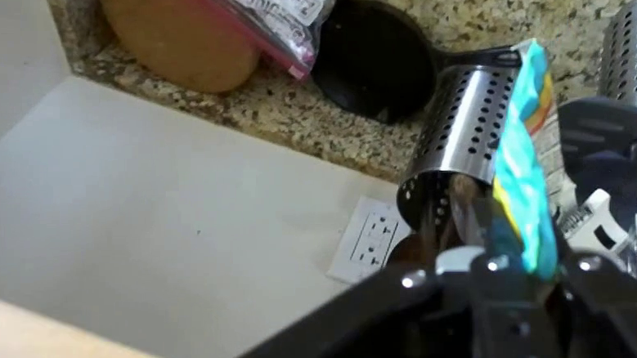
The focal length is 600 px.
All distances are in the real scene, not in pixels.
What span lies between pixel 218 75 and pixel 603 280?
616 millimetres

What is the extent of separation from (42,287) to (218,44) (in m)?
0.290

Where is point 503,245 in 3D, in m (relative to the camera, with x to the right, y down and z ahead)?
(0.043, 0.015, 0.134)

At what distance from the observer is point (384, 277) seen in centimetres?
11.9

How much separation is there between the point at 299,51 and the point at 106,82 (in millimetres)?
277

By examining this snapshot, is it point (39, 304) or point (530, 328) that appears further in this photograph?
point (39, 304)

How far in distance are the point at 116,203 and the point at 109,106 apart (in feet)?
0.461

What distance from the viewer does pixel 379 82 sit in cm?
68.6

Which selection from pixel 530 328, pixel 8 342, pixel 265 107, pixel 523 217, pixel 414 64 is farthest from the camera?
pixel 265 107

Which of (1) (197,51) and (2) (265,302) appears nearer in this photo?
(2) (265,302)

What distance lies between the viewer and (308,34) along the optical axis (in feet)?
1.969

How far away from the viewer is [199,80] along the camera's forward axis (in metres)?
0.712

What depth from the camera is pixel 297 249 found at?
0.624 meters

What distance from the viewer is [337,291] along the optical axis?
1.946ft

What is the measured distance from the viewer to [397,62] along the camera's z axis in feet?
2.155

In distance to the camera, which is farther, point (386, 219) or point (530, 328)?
point (386, 219)

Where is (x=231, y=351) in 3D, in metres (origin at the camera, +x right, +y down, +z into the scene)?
(-0.077, 0.158, 0.559)

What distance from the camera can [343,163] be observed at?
2.281ft

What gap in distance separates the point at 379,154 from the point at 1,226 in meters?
0.387

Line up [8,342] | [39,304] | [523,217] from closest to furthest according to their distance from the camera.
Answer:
[523,217]
[8,342]
[39,304]

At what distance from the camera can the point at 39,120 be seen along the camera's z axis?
2.359 ft

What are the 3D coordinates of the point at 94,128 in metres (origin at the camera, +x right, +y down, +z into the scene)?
(-0.247, -0.056, 0.717)

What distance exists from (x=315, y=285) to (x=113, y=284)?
0.189 meters
